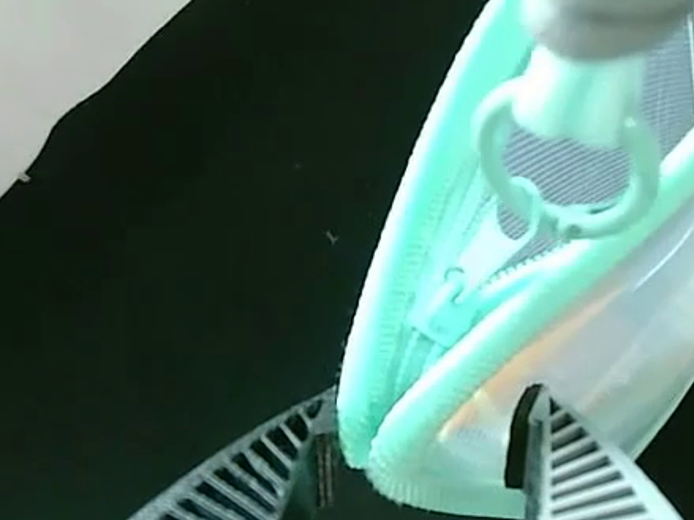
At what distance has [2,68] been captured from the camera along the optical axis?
426 millimetres

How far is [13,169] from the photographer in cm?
47.7

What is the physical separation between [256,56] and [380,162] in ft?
0.403

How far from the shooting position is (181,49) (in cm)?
47.4

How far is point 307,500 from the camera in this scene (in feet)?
0.390

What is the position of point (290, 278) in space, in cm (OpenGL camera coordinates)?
(-3.2, -1.1, -40.2)

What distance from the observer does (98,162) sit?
0.496 meters

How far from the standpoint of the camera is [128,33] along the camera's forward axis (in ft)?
1.478

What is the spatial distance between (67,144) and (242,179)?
0.127 meters

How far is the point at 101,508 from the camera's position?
0.423m

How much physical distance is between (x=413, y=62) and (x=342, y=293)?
0.133 meters

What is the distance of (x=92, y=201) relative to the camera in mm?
499

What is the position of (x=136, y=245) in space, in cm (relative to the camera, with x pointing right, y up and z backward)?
(-13.3, 0.8, -46.9)

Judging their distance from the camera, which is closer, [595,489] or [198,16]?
[595,489]

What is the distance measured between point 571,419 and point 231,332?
0.312 meters

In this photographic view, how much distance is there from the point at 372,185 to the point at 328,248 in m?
0.042

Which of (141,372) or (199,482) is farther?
(141,372)

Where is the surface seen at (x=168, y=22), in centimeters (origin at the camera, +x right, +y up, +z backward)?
(-10.8, 14.4, -45.9)

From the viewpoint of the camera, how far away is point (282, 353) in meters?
0.391

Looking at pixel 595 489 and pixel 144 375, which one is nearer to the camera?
pixel 595 489

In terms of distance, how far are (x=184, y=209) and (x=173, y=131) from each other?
2.22 inches
